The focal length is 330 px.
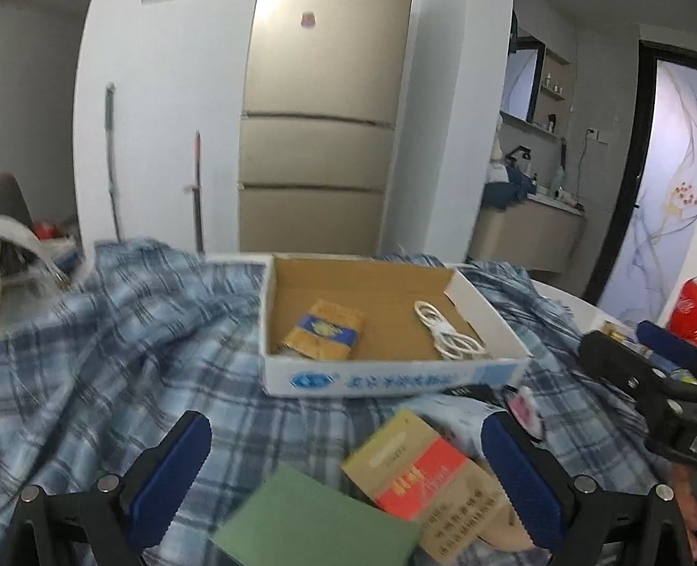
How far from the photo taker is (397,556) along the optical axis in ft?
0.396

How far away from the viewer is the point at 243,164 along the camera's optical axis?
1008mm

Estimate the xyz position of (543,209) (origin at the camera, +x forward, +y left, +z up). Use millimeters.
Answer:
(1434, -988, 397)

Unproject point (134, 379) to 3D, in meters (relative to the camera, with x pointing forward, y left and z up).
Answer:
(0.212, 0.170, -0.072)

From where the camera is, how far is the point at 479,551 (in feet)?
0.447

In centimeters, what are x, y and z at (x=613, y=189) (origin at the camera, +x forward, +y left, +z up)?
(145.7, -160.5, 62.9)

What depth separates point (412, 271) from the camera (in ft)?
1.359

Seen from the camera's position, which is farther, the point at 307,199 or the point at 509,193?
the point at 509,193

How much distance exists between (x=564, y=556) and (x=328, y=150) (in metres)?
1.143

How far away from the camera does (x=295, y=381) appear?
231 millimetres

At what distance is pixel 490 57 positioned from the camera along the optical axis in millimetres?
1053

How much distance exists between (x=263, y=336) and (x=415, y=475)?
14.5 cm

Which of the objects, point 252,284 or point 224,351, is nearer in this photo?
point 224,351

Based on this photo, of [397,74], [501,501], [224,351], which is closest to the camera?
[501,501]

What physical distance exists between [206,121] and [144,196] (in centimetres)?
47.5

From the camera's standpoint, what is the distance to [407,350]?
316 millimetres

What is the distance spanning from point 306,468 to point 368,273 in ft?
0.857

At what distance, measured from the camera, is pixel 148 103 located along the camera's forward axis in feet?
3.836

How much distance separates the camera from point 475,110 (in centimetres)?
116.4

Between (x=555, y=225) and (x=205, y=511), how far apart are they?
1.873 metres

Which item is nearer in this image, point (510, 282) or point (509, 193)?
point (510, 282)

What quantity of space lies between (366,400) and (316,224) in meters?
0.976

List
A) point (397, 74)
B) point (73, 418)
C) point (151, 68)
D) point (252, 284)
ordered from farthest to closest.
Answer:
point (151, 68) → point (397, 74) → point (252, 284) → point (73, 418)
